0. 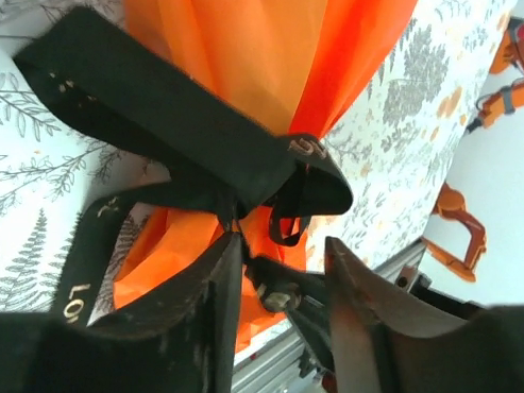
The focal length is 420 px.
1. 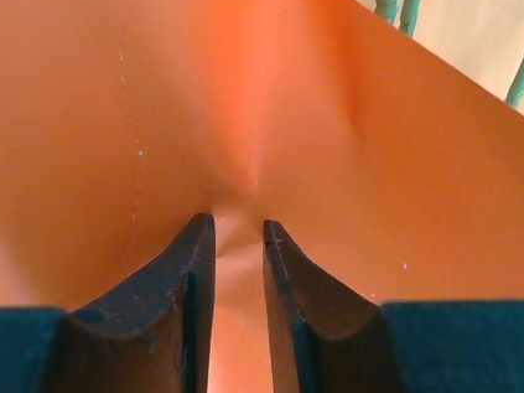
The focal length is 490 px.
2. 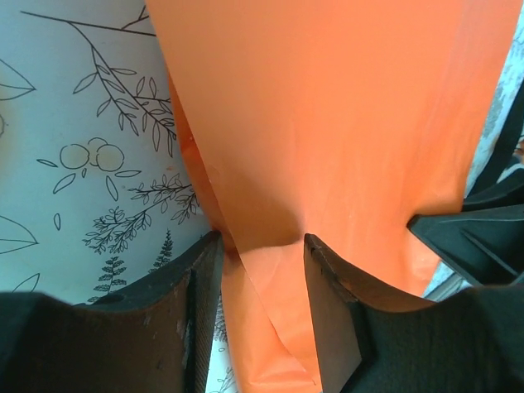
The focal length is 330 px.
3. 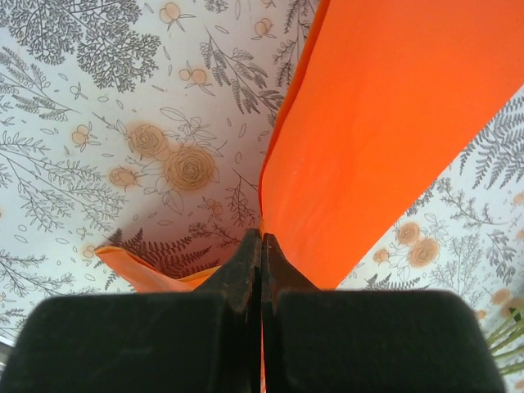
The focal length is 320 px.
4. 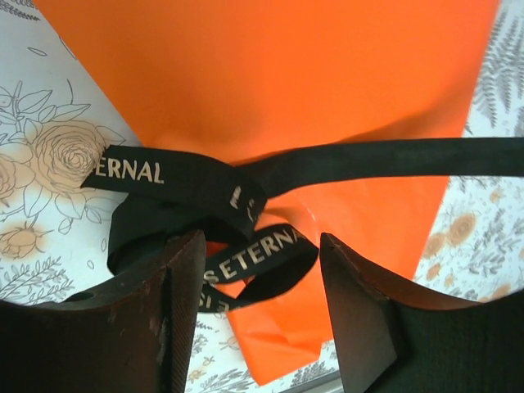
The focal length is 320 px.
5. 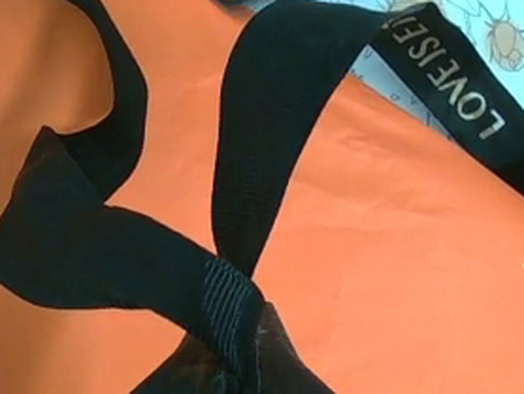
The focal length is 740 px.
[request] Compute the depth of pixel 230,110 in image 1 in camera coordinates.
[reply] Approximately 14.7 cm.
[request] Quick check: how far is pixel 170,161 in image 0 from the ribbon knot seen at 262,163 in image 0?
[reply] Approximately 3.8 cm.
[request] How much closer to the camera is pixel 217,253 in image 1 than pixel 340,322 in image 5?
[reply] 5.6 cm.
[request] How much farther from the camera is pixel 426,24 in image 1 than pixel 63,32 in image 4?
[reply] 4.7 cm.
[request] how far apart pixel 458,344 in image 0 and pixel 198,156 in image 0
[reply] Approximately 12.0 cm.
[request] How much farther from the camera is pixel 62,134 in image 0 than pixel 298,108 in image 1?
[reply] 2.4 cm.
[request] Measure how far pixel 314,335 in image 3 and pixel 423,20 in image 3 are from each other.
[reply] Approximately 30.2 cm.
